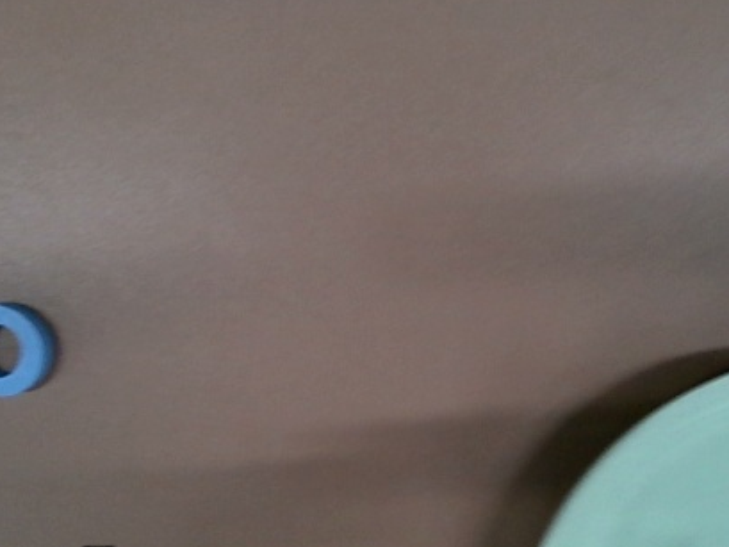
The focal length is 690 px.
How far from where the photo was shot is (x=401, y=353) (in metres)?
0.238

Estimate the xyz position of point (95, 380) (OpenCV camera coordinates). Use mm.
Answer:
(-96, 38, 243)

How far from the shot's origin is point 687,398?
0.692 ft

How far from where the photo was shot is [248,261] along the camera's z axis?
9.35 inches

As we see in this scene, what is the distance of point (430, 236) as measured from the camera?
235 mm

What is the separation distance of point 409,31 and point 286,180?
2.47 inches

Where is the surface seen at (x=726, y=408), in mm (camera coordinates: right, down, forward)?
(119, 45, 223)

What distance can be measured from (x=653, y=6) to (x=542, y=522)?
0.177 m

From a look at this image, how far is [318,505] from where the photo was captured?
0.243 metres

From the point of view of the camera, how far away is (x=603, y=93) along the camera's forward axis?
229 millimetres

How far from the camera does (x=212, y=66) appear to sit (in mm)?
233

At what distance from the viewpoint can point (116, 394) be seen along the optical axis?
0.243 m

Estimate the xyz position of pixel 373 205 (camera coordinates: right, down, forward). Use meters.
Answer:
(0.003, -0.022, 0.235)

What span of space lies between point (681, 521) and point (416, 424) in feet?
0.324

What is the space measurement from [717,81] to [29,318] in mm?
243

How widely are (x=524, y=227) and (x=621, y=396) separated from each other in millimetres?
68

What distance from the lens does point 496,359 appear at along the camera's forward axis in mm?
237

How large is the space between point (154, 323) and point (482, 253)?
0.380 feet
